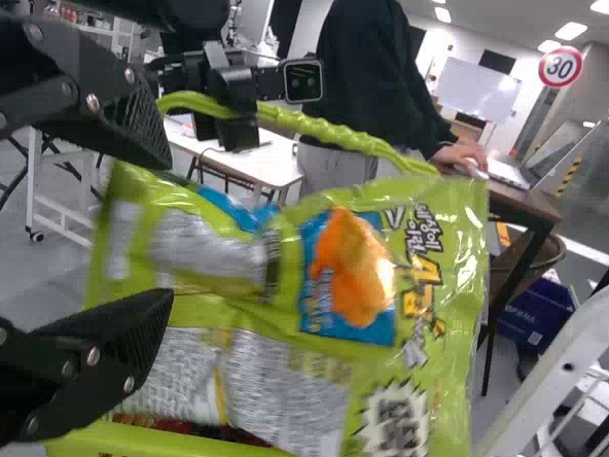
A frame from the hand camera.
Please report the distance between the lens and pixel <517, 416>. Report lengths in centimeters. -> I'd estimate 22 centimeters.
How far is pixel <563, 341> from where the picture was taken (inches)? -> About 8 inches.
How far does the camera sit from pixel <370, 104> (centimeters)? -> 112 centimeters, roughly.
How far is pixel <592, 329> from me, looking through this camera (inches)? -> Roughly 8 inches.
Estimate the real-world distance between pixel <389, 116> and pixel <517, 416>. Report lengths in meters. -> Around 1.00 meters.
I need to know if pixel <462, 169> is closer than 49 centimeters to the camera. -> Nope.
